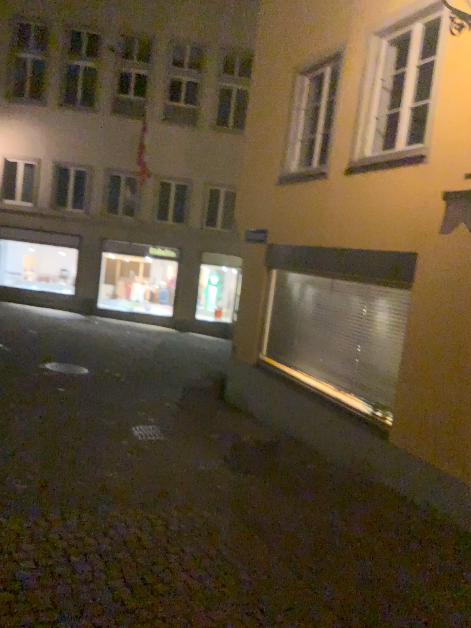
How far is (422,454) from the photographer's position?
4816mm

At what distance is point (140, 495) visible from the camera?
434cm

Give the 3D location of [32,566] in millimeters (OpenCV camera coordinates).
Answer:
(-1193, 1527, 3098)

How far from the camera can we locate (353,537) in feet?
13.1

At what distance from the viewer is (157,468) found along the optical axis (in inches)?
196

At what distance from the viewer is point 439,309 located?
181 inches

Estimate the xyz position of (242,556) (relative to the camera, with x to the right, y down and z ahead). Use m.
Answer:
(0.06, 1.68, 3.54)

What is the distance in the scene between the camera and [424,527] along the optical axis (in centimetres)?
424

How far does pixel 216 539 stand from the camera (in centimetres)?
374

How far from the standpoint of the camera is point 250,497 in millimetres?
4562

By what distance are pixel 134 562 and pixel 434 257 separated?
349 cm

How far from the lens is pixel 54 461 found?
4.82 meters

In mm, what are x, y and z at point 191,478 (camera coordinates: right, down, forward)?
(-398, 1576, 4848)

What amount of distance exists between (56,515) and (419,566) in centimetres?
258
